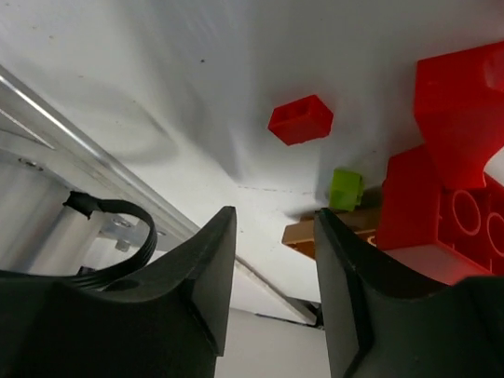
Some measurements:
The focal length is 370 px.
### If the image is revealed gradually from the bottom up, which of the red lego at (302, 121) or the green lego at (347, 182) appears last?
the red lego

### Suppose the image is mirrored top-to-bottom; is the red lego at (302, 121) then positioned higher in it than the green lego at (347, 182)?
no

